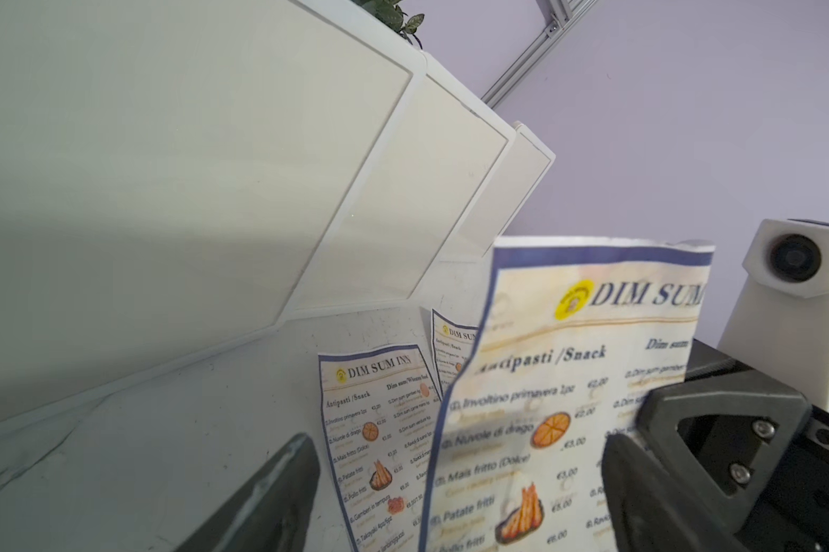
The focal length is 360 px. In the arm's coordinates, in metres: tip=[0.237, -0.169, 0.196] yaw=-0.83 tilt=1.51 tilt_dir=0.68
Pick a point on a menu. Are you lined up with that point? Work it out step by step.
Menu: at (380, 396)
Going straight down, the gripper lands at: (462, 455)
Error right in the image ≈ 0.071 m, ignoring height (the point only appears left of the landing spot because of the viewpoint)
Error up in the image ≈ 0.155 m
Image right, in the arm's axes = (cos(yaw), sin(yaw)) = (cos(-0.83), sin(-0.83)) = (0.675, -0.738)
Image up, in the arm's axes = (-sin(yaw), cos(yaw)) = (0.738, 0.675)
Move = error right · image right + error up · image up = 0.071 · (0.675, -0.738) + 0.155 · (0.738, 0.675) = (0.162, 0.052) m
New position = tip + move = (0.237, -0.169) + (0.162, 0.052) = (0.399, -0.117) m
Length of the move = √(0.162² + 0.052²) = 0.170 m
Lined up (within 0.02 m)? 0.170 ≥ 0.02, so no
